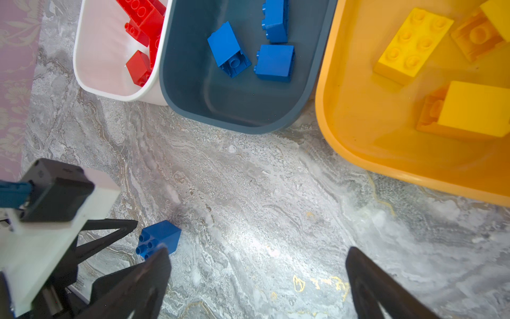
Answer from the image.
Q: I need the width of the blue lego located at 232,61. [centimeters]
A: It measures about 3 cm.
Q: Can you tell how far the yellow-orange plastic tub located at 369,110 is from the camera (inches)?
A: The yellow-orange plastic tub located at 369,110 sits about 7 in away.
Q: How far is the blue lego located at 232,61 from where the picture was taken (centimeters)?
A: It's roughly 22 cm from the lens.
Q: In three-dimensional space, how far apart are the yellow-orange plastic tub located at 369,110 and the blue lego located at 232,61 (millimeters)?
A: It's about 159 mm.
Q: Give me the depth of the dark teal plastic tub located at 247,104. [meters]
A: I'd estimate 0.22 m.
